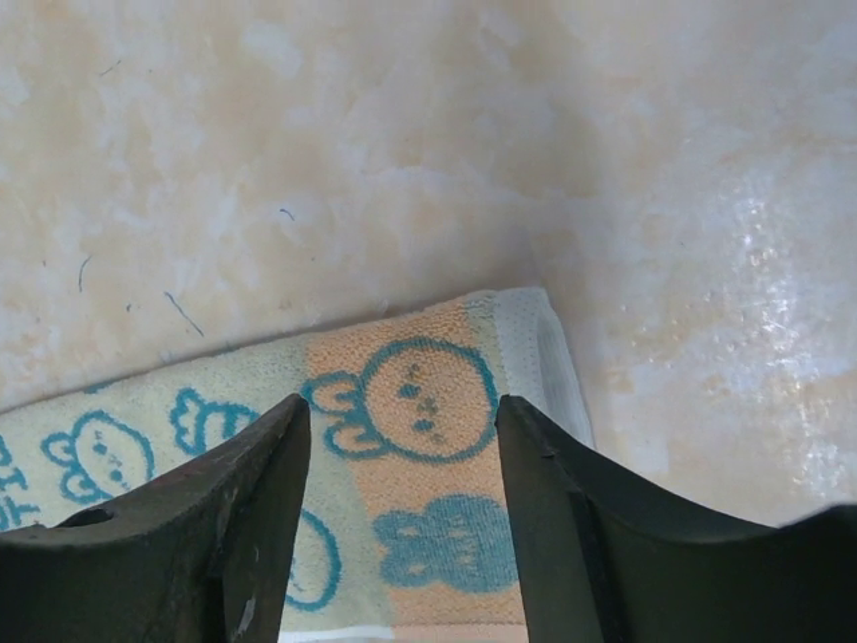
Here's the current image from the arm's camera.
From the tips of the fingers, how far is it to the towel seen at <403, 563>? 104 mm.
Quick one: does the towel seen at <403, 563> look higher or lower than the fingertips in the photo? Lower.
